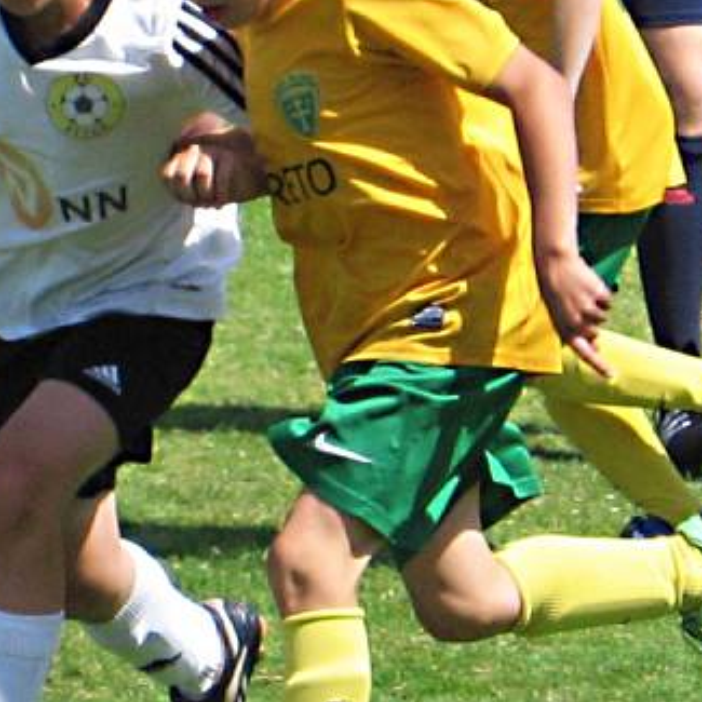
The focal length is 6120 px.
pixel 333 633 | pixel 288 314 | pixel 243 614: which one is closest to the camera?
pixel 333 633

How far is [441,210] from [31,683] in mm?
751

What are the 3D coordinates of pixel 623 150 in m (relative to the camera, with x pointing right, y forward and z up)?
(0.42, 9.51, 0.31)

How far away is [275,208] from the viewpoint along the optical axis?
7501mm

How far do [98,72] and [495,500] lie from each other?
0.78m

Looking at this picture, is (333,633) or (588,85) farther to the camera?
(588,85)

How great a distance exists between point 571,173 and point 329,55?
330 mm

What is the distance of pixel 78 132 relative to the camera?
296 inches

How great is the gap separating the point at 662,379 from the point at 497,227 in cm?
166

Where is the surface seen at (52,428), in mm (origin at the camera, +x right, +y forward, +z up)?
(-356, 7327, -93)

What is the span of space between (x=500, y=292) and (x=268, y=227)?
7.47 meters

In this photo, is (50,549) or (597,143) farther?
(597,143)

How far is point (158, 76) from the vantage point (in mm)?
7495

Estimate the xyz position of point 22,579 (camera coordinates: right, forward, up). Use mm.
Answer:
(-393, 7350, -274)

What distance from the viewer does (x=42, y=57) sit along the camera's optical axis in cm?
749

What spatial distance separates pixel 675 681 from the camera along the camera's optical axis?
8.76 meters

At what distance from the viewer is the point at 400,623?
30.4 feet

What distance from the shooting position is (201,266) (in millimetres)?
7707

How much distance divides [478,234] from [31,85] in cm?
61

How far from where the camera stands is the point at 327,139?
7190 millimetres

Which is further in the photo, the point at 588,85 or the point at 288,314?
the point at 288,314

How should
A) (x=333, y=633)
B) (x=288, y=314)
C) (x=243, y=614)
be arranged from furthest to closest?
(x=288, y=314) > (x=243, y=614) > (x=333, y=633)

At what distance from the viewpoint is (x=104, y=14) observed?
7.49 m
